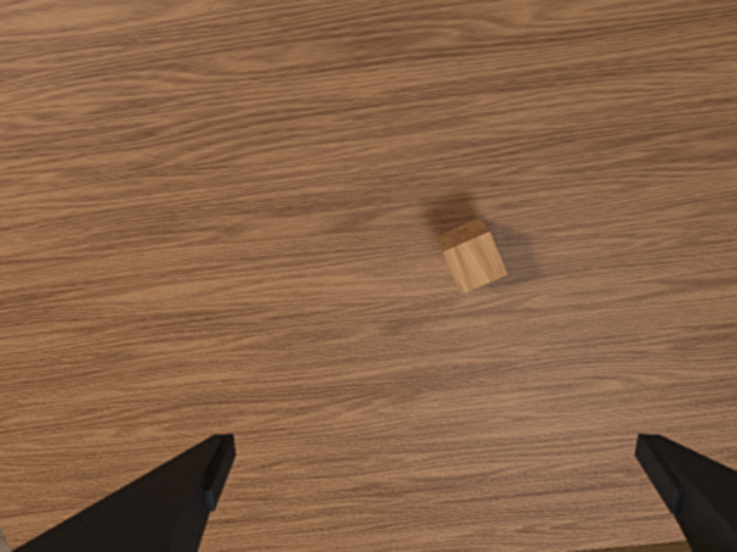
What distance is the cube at (471,255) from the camera at (cm)? Answer in a sentence. -> It's roughly 34.6 cm from the lens.
how much farther is the spot at pixel (674,337) compared to the spot at pixel (393,3)
I need it in cm. Tell me briefly. -> Roughly 8.0 cm farther from the camera.
Tell me the distance from the camera to the spot at pixel (641,365). I need it in cm. Tell me briefly. -> Depth: 41.1 cm.
Can you tell how far the spot at pixel (461,406) is from the camera (cm)? Answer in a sentence. -> The depth is 42.4 cm.
camera distance: the spot at pixel (82,74) less than the spot at pixel (75,457)? -> Yes
Quick one: depth of the spot at pixel (544,498) (cm)? Tell me briefly. -> 45.7 cm from the camera.
Quick check: how far is the spot at pixel (75,457) from the cube at (471,255) (cm)? Tell me briefly. -> About 34.4 cm apart.
